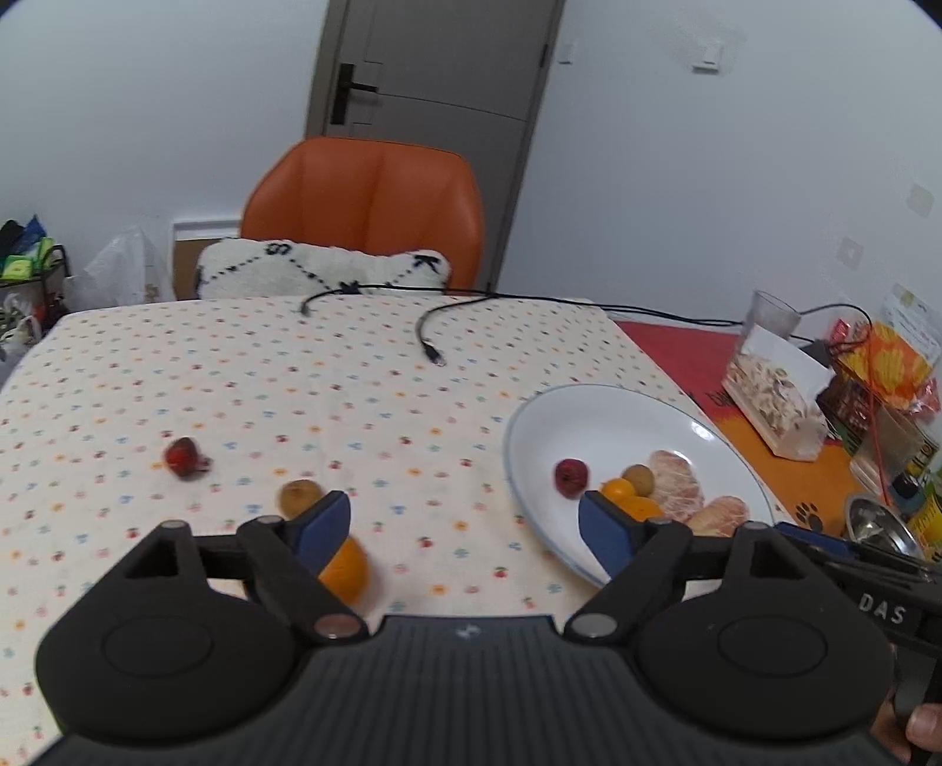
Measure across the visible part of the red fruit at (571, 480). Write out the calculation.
Physical span ≈ 2.8 cm
Edge pixels: (571, 458), (571, 499)
Span in pixels = 499 - 458 = 41 px
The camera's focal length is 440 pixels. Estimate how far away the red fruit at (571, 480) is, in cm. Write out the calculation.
Distance = focal length · physical span / span in pixels = 440 · 2.8 / 41 = 30.0 cm
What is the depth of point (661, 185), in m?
1.026
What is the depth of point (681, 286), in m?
1.020
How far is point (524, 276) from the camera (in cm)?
173.5
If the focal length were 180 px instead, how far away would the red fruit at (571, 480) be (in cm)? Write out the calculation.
Distance = focal length · physical span / span in pixels = 180 · 2.8 / 41 = 12.3 cm
